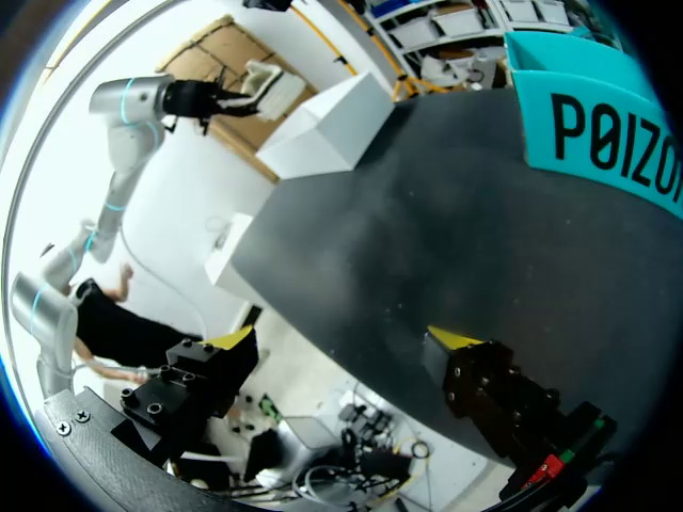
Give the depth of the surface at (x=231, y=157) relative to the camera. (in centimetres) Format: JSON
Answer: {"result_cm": 135}
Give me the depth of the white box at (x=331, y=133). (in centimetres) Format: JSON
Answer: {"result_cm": 45}
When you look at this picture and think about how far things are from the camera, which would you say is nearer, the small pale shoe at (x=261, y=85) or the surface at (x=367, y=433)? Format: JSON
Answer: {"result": "small pale shoe at (x=261, y=85)"}
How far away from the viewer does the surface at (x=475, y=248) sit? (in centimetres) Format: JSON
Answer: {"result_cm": 25}
